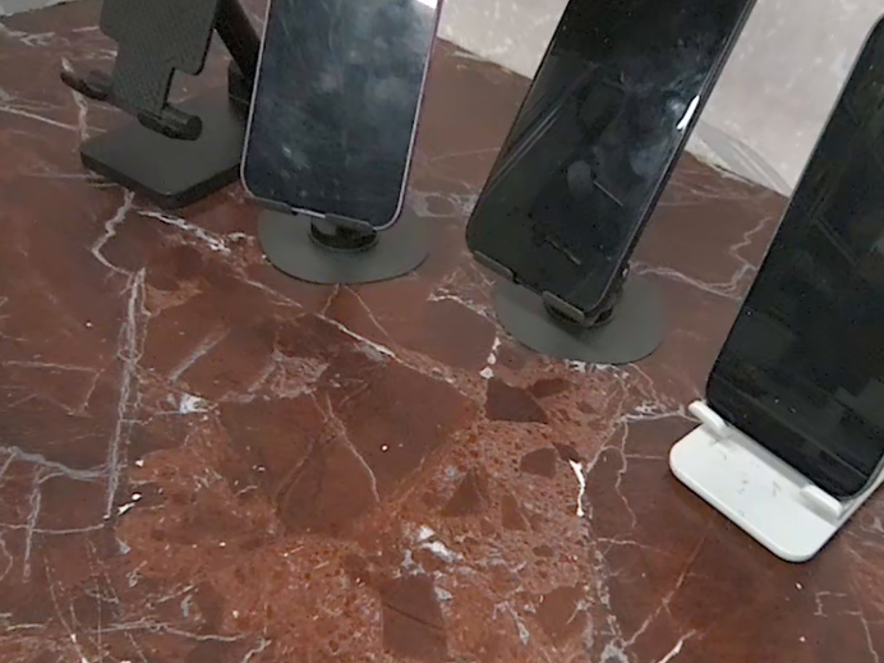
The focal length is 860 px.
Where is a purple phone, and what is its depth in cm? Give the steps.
Location: (350, 26)
Edges: (266, 16), (432, 47)
Apparent span = √((432 - 266)² + (47 - 16)²) = 169 px
Real span ≈ 7.1 cm
Distance = focal length × real span / apparent span = 860 × 7.1 / 169 = 36.1 cm
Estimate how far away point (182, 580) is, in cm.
28.1
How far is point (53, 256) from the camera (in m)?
0.393
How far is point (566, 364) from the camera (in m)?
0.389
